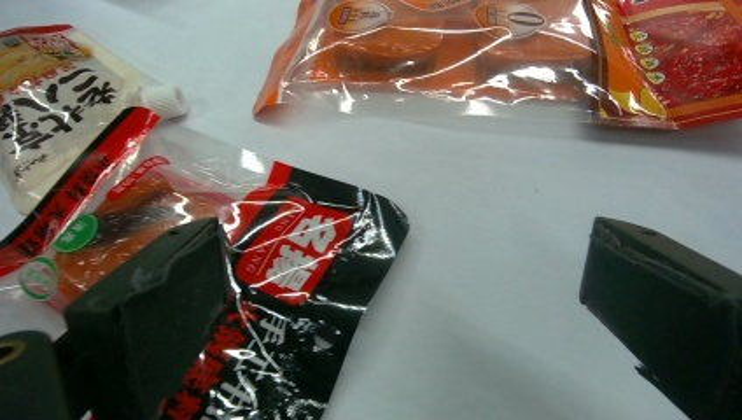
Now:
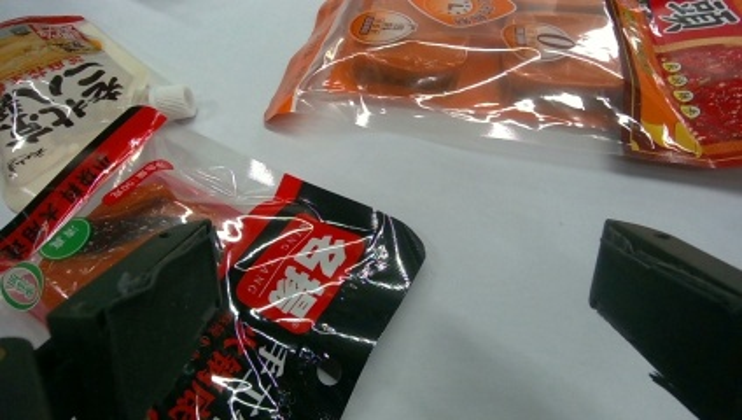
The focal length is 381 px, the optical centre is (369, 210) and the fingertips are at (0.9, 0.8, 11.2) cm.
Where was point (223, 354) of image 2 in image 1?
[227, 327]
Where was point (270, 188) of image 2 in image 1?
[261, 175]
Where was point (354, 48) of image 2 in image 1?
[334, 38]
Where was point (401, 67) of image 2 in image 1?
[380, 53]
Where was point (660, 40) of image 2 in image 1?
[627, 11]
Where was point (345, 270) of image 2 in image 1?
[335, 245]
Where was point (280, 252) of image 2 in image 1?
[275, 233]
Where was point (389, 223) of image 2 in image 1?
[374, 200]
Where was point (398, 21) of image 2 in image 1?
[374, 10]
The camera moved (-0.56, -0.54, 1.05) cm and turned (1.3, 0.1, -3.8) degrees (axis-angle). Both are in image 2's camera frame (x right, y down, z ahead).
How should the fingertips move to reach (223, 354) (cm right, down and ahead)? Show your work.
Same point in image 1: (227, 327)
Lens distortion: small
Without the rotation = (227, 327) rotated by (-1.3, -0.1, 3.8) degrees = (217, 327)
Shift in y = 327 - 354 = -27 px
Pixels from centre = 327 - 210 = 117 px
Depth = (focal length * move down - pixels from centre * move ahead) / shift = (381 * (-0.54) - 117 * 1.05) / (-27) = (-205.74 - 122.85) / (-27) = -328.59 / (-27) = 12.2 cm
Right of the camera = (x - centre x) * depth / focal length = (223 - 369) * 12.2 / 381 = -4.7 cm
Down from the camera = (y - centre y) * depth / focal length = (354 - 210) * 12.2 / 381 = 4.6 cm
From the fingertips = (right, down, depth) - fingertips = (-4.7, 4.6, 12.2) - (0.9, 0.8, 11.2) = (-5.6, 3.8, 1.0) cm
Between the fingers? no
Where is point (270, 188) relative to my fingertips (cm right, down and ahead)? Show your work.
Same point in image 1: (261, 175)
Lens distortion: small
Without the rotation = (261, 175) rotated by (-1.3, -0.1, 3.8) degrees = (263, 177)
Shift in y = 177 - 188 = -11 px
Pixels from centre = 177 - 210 = -33 px
Depth = (focal length * move down - pixels from centre * move ahead) / shift = (381 * (-0.54) - (-33) * 1.05) / (-11) = (-205.74 - (-34.65)) / (-11) = -171.09 / (-11) = 15.6 cm
Right of the camera = (x - centre x) * depth / focal length = (270 - 369) * 15.6 / 381 = -4.1 cm
Down from the camera = (y - centre y) * depth / focal length = (188 - 210) * 15.6 / 381 = -0.9 cm
From the fingertips = (right, down, depth) - fingertips = (-4.1, -0.9, 15.6) - (0.9, 0.8, 11.2) = (-5.0, -1.7, 4.4) cm
Between the fingers? no
